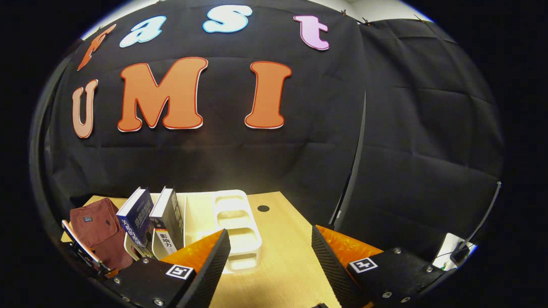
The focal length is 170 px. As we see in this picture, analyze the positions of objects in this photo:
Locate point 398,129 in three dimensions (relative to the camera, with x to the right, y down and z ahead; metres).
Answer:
(0.605, -0.140, 0.605)

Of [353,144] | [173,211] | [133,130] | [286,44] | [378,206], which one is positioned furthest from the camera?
[353,144]

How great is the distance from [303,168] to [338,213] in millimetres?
447

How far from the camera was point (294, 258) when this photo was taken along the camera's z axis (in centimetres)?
37.4

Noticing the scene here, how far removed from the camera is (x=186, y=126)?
0.510m

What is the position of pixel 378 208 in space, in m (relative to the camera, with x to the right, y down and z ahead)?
(0.572, 0.321, 0.695)

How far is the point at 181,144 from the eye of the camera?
53.1cm

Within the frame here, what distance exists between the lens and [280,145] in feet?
2.270

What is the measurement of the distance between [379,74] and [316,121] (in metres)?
0.484

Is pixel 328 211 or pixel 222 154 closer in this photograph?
pixel 222 154

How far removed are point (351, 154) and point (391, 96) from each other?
44.4cm

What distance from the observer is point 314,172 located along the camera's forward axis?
820 millimetres

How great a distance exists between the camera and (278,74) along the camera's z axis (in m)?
0.557

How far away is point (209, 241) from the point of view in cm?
11.0

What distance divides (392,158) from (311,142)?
0.432 m

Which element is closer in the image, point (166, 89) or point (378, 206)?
point (166, 89)

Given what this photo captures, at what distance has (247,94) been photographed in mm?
552

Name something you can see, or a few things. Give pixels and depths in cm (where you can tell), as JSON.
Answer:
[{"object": "schoolbag", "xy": [96, 228]}, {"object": "bookshelf", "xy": [234, 223], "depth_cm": 35.5}]
